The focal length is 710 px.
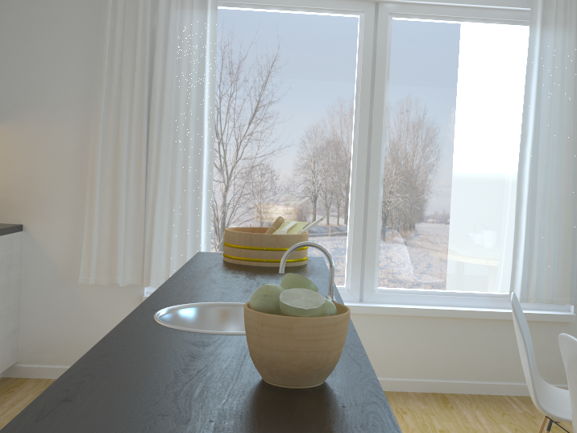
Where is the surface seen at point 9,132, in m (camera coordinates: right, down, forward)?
(-1.71, -0.51, 4.44)

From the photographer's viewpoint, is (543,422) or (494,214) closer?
(543,422)

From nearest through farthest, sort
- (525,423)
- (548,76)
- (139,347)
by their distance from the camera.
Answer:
(139,347)
(525,423)
(548,76)

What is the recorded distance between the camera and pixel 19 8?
4.39 metres

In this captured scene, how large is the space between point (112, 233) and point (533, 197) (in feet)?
8.61

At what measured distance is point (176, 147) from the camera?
171 inches

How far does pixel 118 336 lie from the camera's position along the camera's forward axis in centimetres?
168

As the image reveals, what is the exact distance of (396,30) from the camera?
450cm

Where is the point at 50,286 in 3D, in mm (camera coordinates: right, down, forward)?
(-1471, 432, 4496)

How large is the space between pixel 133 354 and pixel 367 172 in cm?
321

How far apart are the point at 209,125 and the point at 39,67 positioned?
1090 mm

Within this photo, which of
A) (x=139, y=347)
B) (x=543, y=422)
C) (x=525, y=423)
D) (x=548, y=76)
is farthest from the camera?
(x=548, y=76)

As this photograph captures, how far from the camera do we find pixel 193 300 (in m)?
2.17

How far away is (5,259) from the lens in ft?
13.9

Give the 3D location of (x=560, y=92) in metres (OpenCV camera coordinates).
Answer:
(1.69, -0.77, 4.35)

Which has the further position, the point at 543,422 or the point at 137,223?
the point at 137,223

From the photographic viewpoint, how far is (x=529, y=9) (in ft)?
14.5

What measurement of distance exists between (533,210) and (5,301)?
3242 mm

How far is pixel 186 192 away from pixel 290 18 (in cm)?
128

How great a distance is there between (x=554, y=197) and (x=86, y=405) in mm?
3767

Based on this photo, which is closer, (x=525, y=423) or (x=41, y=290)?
(x=525, y=423)

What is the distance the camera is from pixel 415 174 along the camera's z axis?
4.56m

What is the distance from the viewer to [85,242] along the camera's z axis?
441 centimetres
